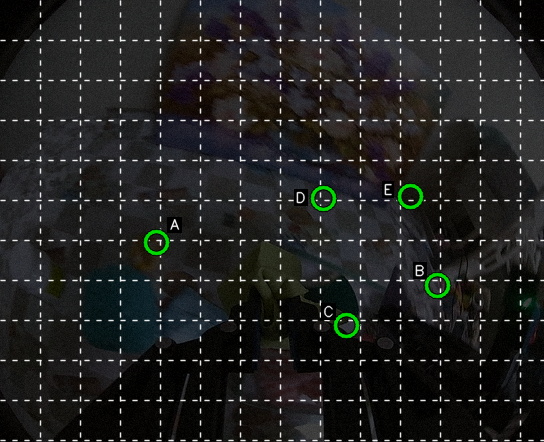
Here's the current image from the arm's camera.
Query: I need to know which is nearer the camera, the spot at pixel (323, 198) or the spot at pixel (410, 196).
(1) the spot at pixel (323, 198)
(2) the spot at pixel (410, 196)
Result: (1)
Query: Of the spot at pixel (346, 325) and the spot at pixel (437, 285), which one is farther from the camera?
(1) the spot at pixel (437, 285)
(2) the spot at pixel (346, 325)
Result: (1)
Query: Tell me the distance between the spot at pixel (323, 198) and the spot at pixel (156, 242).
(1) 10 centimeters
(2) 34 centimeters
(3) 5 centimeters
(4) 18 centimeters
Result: (2)
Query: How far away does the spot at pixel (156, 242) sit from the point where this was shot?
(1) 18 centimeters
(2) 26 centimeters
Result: (2)
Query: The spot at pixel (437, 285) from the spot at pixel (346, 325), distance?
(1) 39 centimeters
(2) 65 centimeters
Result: (1)
